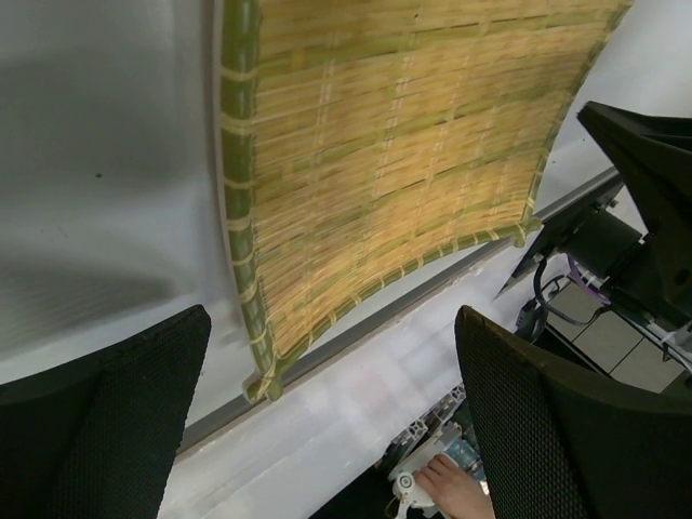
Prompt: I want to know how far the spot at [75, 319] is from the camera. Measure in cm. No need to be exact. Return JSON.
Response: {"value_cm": 12}

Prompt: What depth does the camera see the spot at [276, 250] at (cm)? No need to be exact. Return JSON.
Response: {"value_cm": 16}

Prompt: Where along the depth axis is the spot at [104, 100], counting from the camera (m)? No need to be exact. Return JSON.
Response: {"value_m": 0.09}

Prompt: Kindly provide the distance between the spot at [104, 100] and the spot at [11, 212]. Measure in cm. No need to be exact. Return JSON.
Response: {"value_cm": 3}

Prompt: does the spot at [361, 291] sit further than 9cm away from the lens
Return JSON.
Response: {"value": true}

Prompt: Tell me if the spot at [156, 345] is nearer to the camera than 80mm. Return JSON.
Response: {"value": false}

